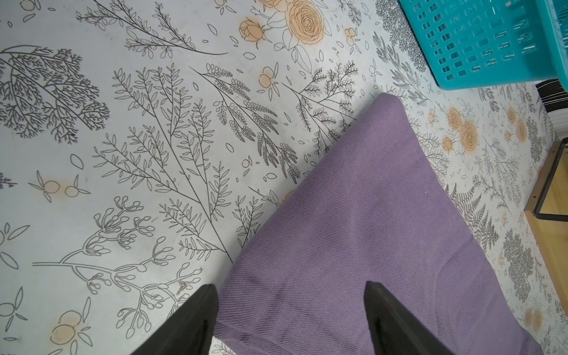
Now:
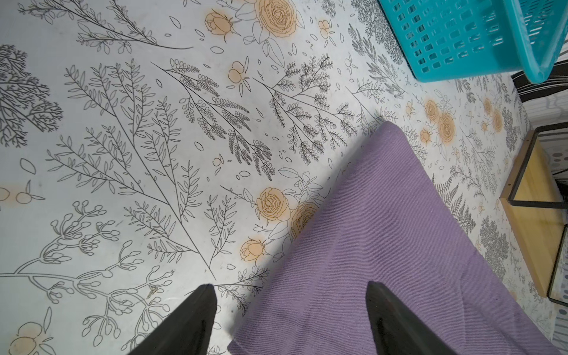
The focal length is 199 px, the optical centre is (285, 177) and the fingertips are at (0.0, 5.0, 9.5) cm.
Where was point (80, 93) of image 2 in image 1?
[125, 94]
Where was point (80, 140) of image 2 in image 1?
[124, 139]
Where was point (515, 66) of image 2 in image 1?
[547, 74]
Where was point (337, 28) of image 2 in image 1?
[363, 36]
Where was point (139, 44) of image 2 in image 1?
[179, 49]
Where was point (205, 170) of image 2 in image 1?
[235, 171]
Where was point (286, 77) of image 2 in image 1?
[312, 82]
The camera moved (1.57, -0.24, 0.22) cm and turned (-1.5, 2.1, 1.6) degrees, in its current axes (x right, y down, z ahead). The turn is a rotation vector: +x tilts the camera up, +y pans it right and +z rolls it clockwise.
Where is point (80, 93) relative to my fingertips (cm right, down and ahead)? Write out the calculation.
In image 1: (125, 94)
Lens distortion: small
Without the rotation = (125, 94) rotated by (1.5, -2.1, -1.6) degrees = (108, 90)
Shift in x = 108 - 80 = 28 px
Pixels from centre = 108 - 285 = -177 px
Depth = (focal length × move right - pixels from centre × move ahead) / shift = (199 × 1.57 - (-177) × 0.22) / 28 = (312.43 - (-38.94)) / 28 = 351.37 / 28 = 12.5 cm
Right of the camera ≈ -12.9 cm
Down from the camera ≈ -5.0 cm
From the fingertips = (right, down, depth) - fingertips = (-12.9, -5.0, 12.5) - (0.0, 5.0, 9.5) = (-12.9, -10.0, 3.0) cm
Between the fingers? no
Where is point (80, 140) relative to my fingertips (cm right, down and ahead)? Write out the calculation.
In image 1: (124, 139)
Lens distortion: small
Without the rotation = (124, 139) rotated by (1.5, -2.1, -1.6) degrees = (110, 137)
Shift in x = 110 - 80 = 30 px
Pixels from centre = 110 - 285 = -175 px
Depth = (focal length × move right - pixels from centre × move ahead) / shift = (199 × 1.57 - (-175) × 0.22) / 30 = (312.43 - (-38.5)) / 30 = 350.93 / 30 = 11.7 cm
Right of the camera ≈ -12.0 cm
Down from the camera ≈ -2.0 cm
From the fingertips = (right, down, depth) - fingertips = (-12.0, -2.0, 11.7) - (0.0, 5.0, 9.5) = (-12.0, -7.0, 2.2) cm
Between the fingers? no
